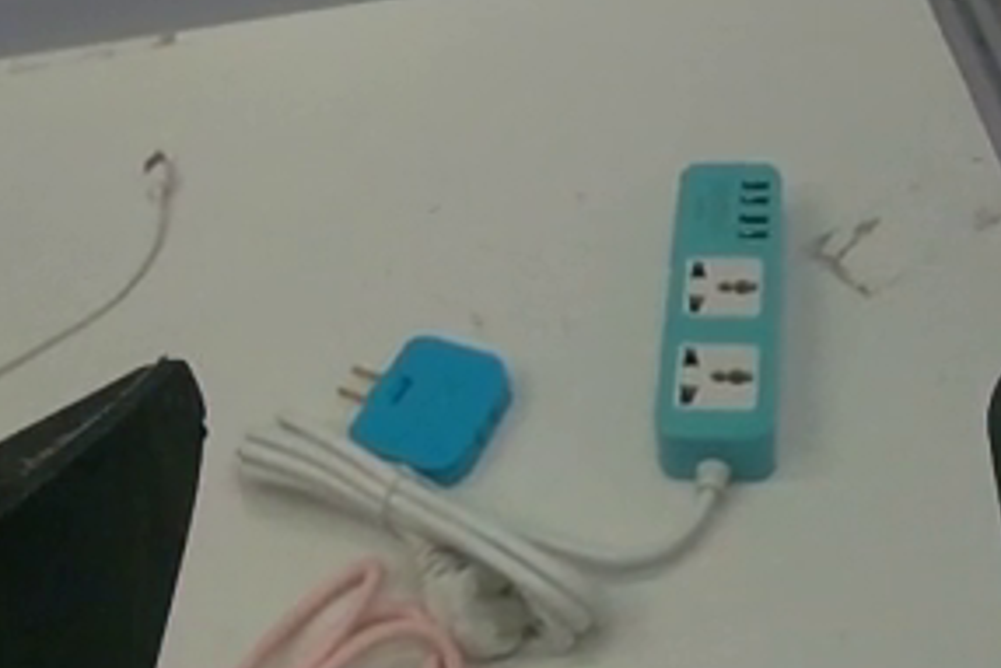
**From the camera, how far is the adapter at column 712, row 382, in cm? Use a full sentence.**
The adapter at column 712, row 382 sits 57.2 centimeters from the camera.

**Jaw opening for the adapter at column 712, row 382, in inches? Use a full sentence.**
The adapter at column 712, row 382 measures 1.9 inches across.

